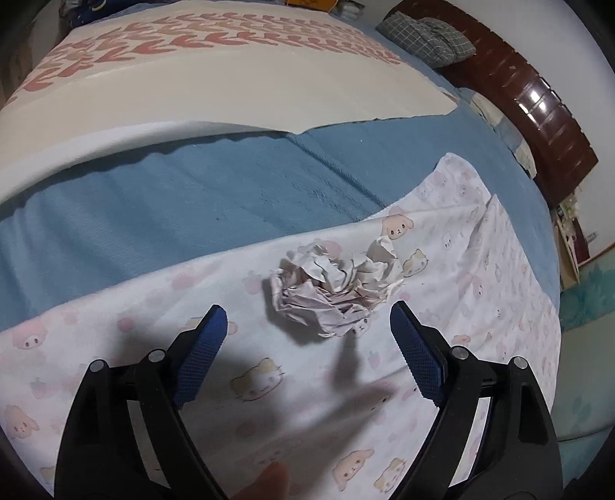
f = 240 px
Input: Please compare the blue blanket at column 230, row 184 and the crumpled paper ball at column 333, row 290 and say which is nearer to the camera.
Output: crumpled paper ball
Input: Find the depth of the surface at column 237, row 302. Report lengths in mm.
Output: 123
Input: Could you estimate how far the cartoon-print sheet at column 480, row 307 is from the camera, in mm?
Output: 202
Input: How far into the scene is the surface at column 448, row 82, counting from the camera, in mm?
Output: 990
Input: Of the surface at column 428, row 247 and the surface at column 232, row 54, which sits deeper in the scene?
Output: surface at column 232, row 54
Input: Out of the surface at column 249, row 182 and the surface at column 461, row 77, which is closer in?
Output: surface at column 249, row 182
